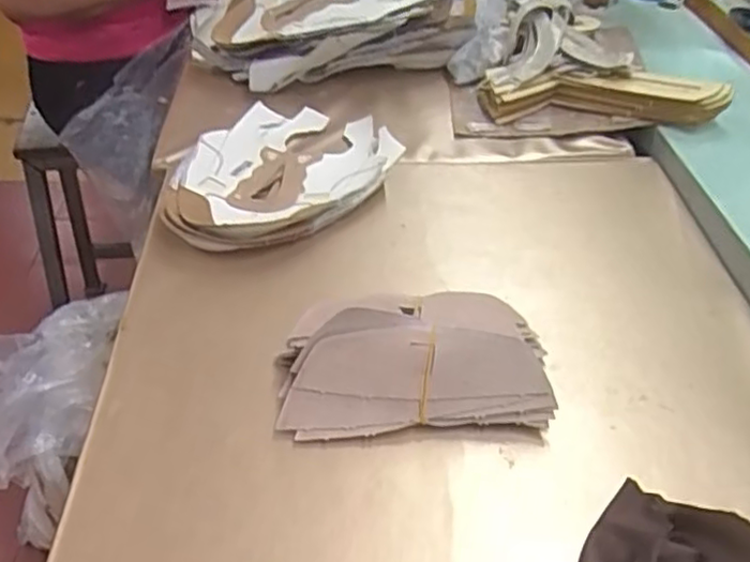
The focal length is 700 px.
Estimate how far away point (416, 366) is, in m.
0.46
